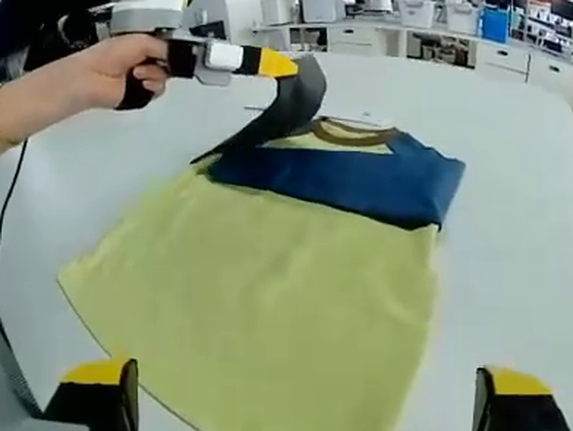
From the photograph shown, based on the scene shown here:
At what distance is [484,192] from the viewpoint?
1.013 ft

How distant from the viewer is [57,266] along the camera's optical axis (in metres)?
0.300

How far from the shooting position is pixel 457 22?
1.655 metres

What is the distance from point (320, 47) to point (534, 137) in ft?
12.581

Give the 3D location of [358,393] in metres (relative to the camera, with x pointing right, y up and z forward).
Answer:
(0.045, -0.114, 0.170)

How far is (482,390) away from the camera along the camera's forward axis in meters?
0.075

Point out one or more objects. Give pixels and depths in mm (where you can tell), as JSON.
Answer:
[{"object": "shirt", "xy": [277, 330], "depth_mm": 216}, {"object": "yellow collar", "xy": [352, 134], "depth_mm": 442}, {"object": "dark blue band", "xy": [364, 182]}, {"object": "white counter", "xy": [554, 244], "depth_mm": 232}, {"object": "dark sleeve", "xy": [268, 126]}]

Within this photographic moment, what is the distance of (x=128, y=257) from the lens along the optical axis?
29.7 centimetres

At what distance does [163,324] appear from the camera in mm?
229

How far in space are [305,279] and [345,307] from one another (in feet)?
0.140

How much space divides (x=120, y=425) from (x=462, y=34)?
2.433 metres

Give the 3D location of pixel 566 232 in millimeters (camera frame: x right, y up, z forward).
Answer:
(311, -16, 239)

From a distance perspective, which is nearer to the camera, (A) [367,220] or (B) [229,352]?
(B) [229,352]

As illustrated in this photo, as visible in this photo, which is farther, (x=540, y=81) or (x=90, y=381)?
(x=540, y=81)

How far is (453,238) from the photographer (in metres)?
0.262

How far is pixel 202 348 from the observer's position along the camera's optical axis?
210 millimetres

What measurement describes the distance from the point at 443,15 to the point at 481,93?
1.872 metres

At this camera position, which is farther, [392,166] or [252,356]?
[392,166]
